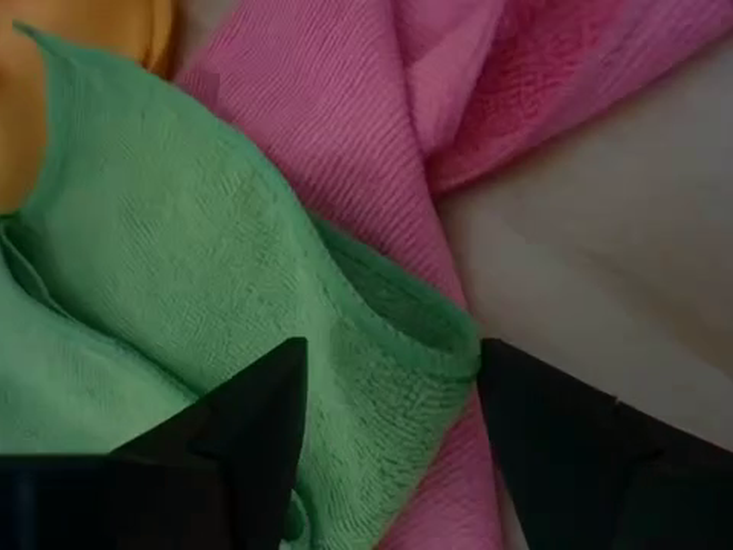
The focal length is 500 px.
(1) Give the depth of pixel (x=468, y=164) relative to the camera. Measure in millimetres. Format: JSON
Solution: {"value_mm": 121}
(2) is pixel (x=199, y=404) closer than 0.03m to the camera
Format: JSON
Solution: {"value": false}
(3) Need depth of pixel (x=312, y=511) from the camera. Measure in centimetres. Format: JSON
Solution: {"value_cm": 13.1}
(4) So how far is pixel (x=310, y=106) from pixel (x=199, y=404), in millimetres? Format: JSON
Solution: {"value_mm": 98}
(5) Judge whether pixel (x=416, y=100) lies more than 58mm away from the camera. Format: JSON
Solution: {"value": true}
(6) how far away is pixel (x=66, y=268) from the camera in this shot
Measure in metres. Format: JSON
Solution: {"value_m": 0.178}
